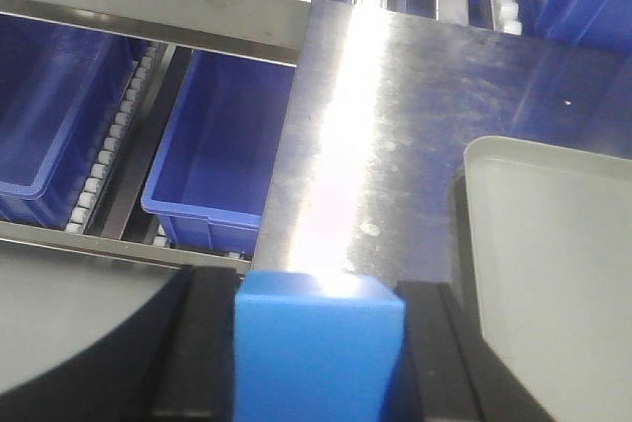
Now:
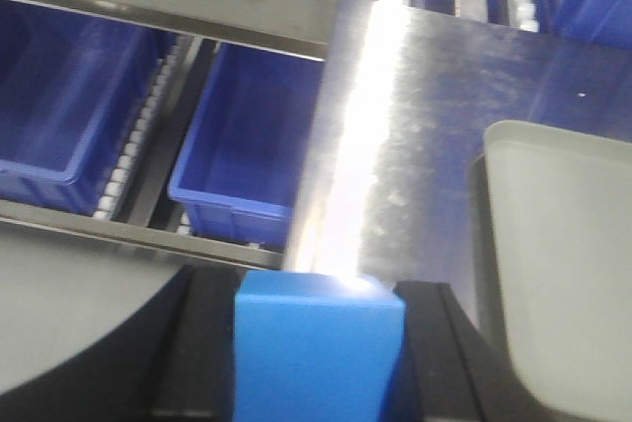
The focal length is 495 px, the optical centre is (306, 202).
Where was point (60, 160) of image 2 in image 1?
[27, 173]
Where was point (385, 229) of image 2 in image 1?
[358, 262]
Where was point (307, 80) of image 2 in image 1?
[287, 82]
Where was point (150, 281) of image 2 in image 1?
[128, 293]
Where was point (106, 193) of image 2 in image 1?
[79, 204]
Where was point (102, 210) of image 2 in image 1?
[75, 222]
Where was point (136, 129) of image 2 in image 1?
[111, 135]
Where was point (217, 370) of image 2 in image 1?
on the gripper
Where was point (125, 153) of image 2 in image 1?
[99, 161]
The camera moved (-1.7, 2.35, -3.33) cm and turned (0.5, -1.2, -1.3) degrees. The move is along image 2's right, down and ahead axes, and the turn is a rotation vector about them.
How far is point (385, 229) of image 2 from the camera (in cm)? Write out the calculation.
In image 1: (358, 262)
Lens distortion: small
With the camera's turn undone = (358, 262) rotated by (-0.5, 1.2, 1.3) degrees = (367, 268)
Shift in y = 268 − 229 = 39 px
Pixels from centre = 268 − 202 = 66 px
Depth = (focal length × move down − pixels from centre × move ahead) / shift = (495 × 2.35 − 66 × (-3.33)) / 39 = (1163.25 − (-219.78)) / 39 = 1383.03 / 39 = 35.5 cm
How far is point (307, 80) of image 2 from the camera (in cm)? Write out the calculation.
In image 1: (287, 82)
Lens distortion: small
With the camera's turn undone = (287, 82) rotated by (-0.5, 1.2, 1.3) degrees = (300, 86)
Shift in x = 300 − 307 = -7 px, too small to triangulate
Estimated depth ≈ 121.4 cm
